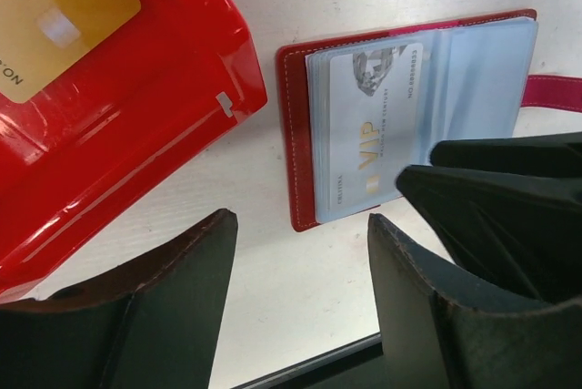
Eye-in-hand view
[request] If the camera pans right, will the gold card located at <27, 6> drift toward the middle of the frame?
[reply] No.
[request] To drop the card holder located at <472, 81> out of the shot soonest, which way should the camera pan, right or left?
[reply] Left.
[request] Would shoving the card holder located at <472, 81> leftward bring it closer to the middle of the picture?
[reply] Yes.
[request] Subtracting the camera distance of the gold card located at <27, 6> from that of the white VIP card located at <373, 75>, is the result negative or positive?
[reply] Positive.
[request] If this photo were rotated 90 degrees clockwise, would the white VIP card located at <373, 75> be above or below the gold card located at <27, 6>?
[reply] Below.
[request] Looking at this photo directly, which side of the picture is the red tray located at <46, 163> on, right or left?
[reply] Left.
